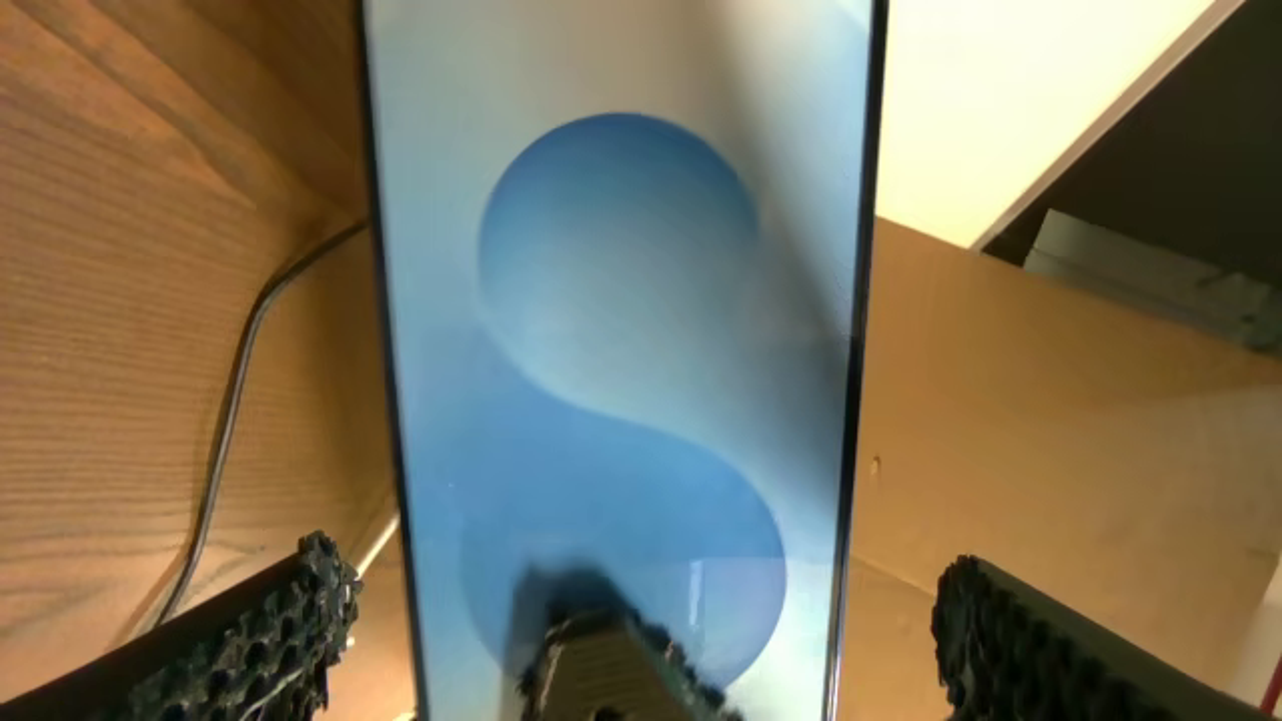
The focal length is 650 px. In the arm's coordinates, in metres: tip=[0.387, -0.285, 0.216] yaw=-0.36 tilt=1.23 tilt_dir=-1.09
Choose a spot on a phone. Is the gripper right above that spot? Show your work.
Phone: pixel (625, 141)
Going straight down, the gripper lands at: (474, 505)
Error right in the picture ≈ 0.049 m
Error up in the picture ≈ 0.031 m
Picture right, in the arm's axes = (cos(yaw), sin(yaw)) = (cos(-0.36), sin(-0.36)) = (0.936, -0.352)
Picture up, in the arm's axes = (-sin(yaw), cos(yaw)) = (0.352, 0.936)
Move = error right * picture right + error up * picture up = 0.049 * (0.936, -0.352) + 0.031 * (0.352, 0.936) = (0.057, 0.012) m
Target = tip + move = (0.387, -0.285) + (0.057, 0.012) = (0.444, -0.273) m
Length of the move = sqrt(0.057^2 + 0.012^2) = 0.058 m
Lined up (within 0.02 m)? 0.058 >= 0.02, so no
